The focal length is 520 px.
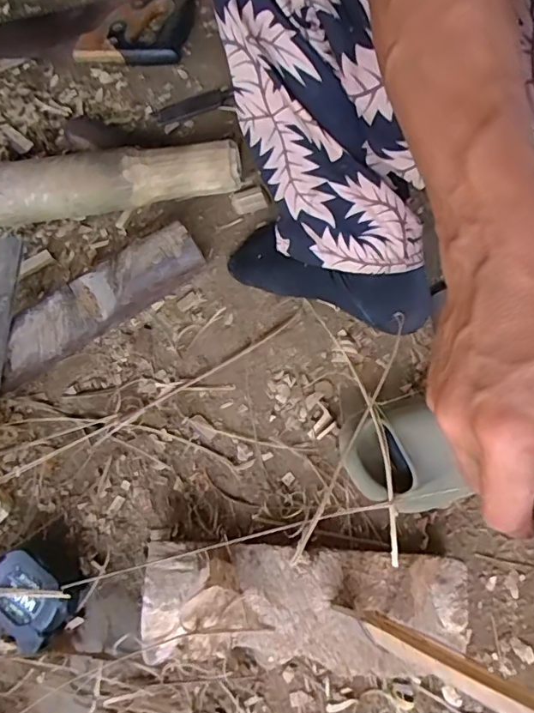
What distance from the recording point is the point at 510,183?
0.237 metres

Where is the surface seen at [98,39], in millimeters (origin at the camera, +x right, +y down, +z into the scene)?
(-229, -428, 688)

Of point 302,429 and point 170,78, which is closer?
point 302,429

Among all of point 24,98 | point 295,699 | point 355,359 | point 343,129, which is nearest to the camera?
point 343,129

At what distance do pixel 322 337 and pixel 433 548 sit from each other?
0.248 m

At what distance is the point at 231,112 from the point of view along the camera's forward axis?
0.678 meters

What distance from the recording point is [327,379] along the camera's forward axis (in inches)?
22.84

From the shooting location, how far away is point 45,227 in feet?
2.096

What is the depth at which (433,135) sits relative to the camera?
0.256 meters

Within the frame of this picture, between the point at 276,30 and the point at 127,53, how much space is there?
0.370 m

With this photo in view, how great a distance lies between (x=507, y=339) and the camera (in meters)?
0.226

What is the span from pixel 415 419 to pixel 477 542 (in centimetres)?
15.0

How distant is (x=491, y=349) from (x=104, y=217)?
1.738ft

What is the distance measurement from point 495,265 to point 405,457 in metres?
0.311

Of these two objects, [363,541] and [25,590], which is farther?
[363,541]

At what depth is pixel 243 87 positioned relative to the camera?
46.2 centimetres

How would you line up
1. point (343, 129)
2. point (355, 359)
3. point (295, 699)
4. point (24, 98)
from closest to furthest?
point (343, 129)
point (295, 699)
point (355, 359)
point (24, 98)

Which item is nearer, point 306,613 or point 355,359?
point 306,613

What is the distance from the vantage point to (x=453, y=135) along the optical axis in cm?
24.8

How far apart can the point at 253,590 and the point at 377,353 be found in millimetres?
281

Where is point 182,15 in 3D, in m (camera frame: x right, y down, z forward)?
(-0.118, -0.476, 0.712)

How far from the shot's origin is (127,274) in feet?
1.810

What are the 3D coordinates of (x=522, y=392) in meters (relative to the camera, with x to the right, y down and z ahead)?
(0.104, 0.015, 0.218)
